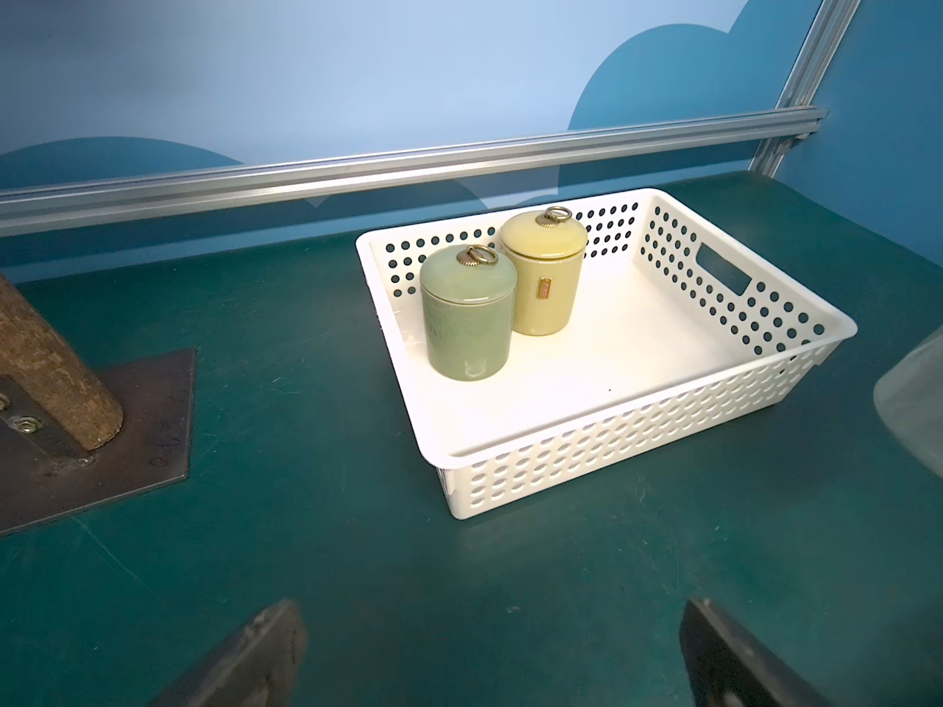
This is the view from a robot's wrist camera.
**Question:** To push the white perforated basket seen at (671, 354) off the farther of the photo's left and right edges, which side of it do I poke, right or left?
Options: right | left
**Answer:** right

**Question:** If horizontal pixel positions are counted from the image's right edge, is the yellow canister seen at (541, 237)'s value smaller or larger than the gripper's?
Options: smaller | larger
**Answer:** smaller

